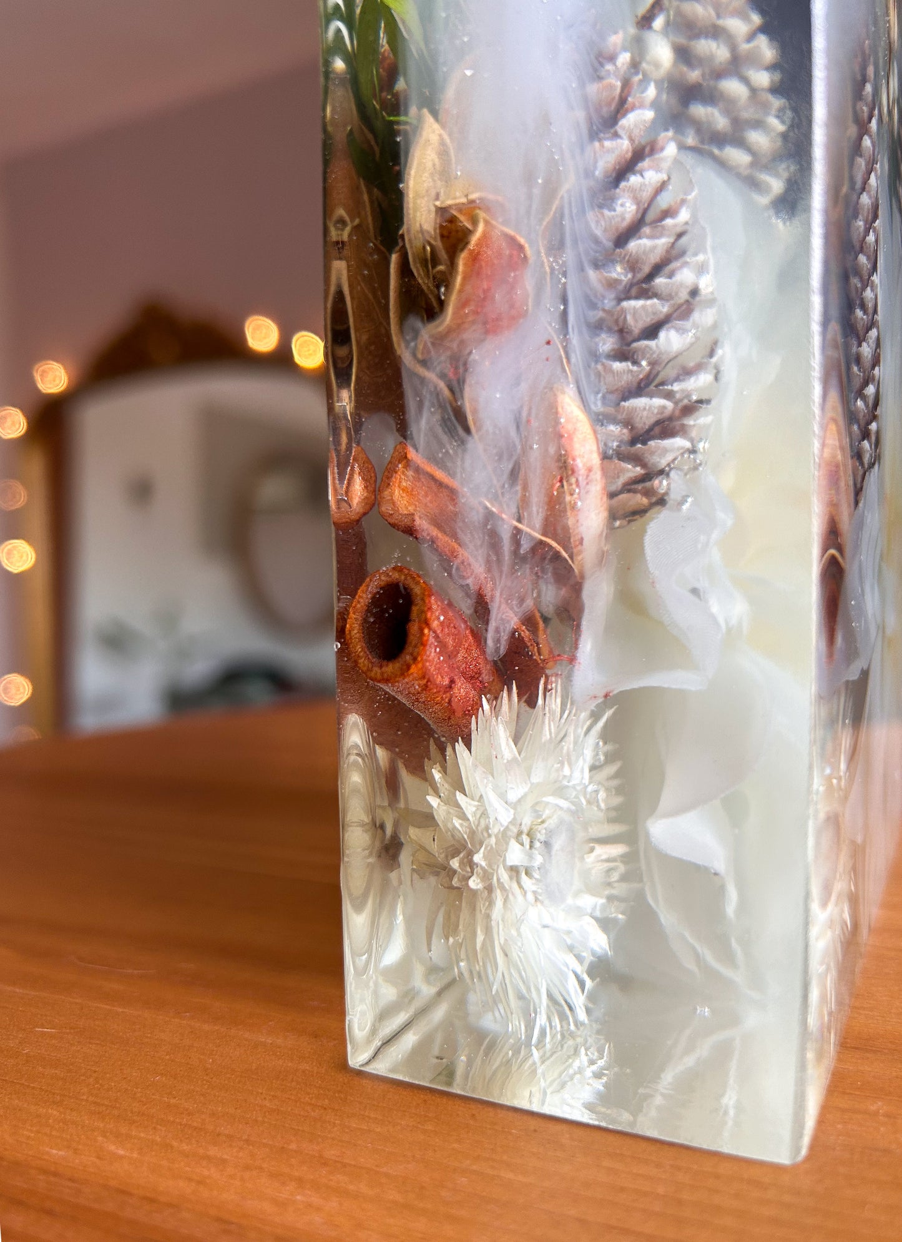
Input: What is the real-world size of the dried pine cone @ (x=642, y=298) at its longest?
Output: 4.9 cm
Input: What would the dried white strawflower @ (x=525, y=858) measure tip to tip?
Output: 3.7 cm
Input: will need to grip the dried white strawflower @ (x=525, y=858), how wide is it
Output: 2.3 cm
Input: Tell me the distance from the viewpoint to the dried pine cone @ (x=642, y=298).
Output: 16.2 cm
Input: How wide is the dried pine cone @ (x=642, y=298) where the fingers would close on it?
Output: 1.5 cm
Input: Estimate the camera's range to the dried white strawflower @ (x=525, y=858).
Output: 17.0 cm
